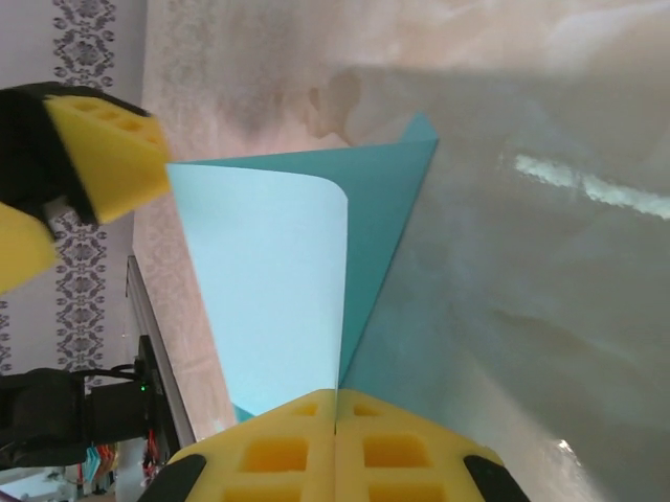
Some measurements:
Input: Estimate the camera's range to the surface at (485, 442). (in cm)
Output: 10.5 centimeters
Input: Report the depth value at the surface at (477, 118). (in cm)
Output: 10.8 centimeters
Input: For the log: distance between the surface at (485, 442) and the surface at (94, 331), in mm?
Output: 778 millimeters
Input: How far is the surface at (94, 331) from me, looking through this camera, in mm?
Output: 723 millimeters
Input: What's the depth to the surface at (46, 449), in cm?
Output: 37.1 centimeters
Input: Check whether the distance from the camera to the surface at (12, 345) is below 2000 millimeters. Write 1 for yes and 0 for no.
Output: 1
